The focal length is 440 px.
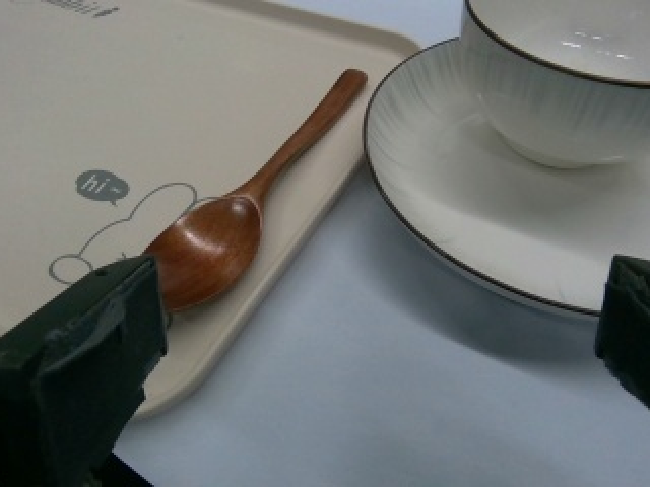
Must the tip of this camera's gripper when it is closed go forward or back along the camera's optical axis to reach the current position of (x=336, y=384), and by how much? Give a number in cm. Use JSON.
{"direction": "forward", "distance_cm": 5.2}

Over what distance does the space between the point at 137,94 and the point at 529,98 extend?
0.227m

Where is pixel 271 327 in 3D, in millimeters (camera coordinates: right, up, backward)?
(-21, -34, -179)

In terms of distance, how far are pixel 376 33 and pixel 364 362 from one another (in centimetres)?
21.9

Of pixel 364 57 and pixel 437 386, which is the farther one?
pixel 364 57

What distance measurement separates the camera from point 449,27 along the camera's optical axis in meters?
0.309

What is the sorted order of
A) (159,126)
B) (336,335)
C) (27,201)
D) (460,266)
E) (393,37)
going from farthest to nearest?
(393,37), (159,126), (27,201), (336,335), (460,266)

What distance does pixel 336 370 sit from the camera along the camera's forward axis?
167 millimetres

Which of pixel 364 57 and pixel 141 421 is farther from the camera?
pixel 364 57

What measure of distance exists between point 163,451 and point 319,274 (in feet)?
0.289

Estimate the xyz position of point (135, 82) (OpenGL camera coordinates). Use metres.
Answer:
(-0.120, 0.103, -0.284)

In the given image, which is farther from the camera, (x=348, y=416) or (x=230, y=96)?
(x=230, y=96)

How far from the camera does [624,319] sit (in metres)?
0.078

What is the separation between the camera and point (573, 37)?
0.222 meters

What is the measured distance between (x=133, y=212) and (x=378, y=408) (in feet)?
0.487

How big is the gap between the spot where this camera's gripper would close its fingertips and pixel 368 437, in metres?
0.073

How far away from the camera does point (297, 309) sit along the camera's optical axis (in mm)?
183

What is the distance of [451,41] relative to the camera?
0.787 feet

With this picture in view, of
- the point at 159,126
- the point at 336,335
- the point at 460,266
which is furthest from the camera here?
the point at 159,126

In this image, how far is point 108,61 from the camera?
0.986 feet

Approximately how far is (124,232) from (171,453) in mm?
105

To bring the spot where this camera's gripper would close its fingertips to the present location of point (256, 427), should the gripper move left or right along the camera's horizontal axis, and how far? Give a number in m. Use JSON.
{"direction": "left", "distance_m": 0.037}

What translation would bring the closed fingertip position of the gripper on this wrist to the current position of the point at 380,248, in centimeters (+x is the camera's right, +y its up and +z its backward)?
(1.2, 0.4, -8.7)

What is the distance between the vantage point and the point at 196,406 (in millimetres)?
162

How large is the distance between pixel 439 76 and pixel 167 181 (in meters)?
0.156

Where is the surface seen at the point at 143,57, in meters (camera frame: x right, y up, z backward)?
(-0.122, 0.125, -0.300)

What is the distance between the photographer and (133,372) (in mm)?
78
